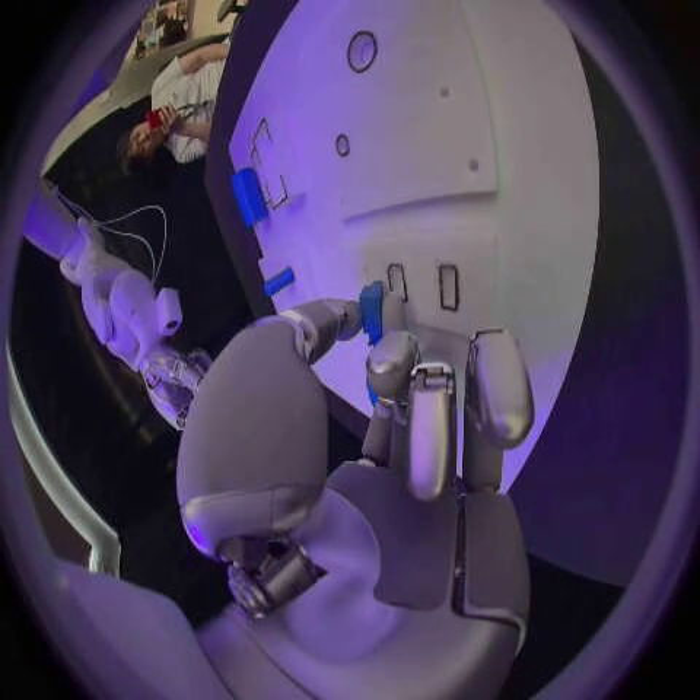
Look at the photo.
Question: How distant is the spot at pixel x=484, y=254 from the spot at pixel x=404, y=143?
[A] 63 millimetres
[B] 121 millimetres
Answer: A

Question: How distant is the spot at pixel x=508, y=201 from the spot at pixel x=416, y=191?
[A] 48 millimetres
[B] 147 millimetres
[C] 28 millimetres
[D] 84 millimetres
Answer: A

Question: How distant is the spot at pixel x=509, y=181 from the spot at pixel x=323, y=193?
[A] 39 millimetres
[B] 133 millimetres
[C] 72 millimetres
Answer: B

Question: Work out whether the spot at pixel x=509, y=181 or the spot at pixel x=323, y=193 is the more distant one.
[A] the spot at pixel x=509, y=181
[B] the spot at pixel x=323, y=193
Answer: B

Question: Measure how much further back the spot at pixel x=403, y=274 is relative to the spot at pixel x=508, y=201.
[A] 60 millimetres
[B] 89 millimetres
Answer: A

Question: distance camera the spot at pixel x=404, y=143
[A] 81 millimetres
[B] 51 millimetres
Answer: A

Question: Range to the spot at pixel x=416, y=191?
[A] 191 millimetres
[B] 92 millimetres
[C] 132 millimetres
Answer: B

